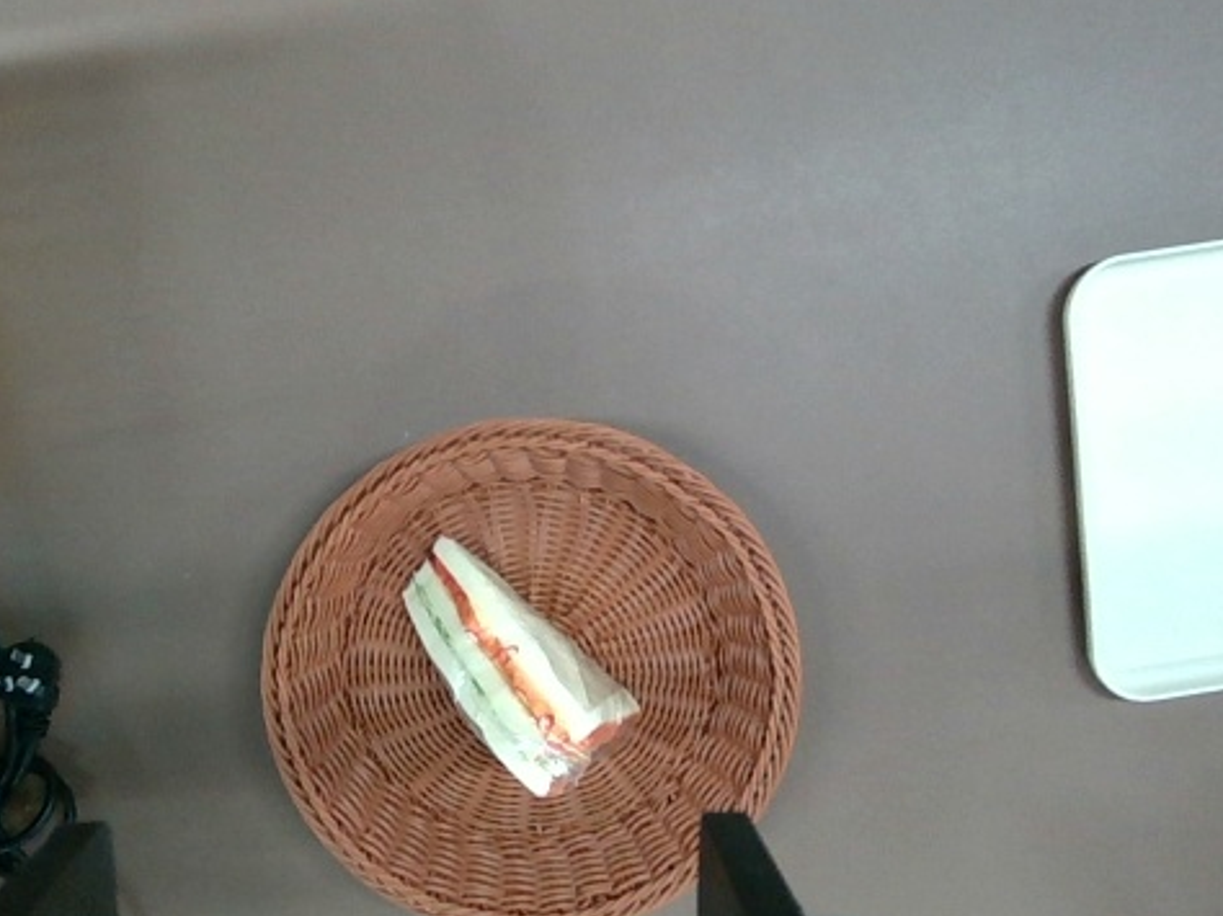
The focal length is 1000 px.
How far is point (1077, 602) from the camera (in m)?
0.597
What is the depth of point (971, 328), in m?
0.576
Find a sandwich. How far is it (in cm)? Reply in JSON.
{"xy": [514, 667], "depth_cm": 49.6}
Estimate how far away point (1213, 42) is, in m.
0.556
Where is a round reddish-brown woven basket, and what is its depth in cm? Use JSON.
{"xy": [672, 563], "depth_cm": 57.7}
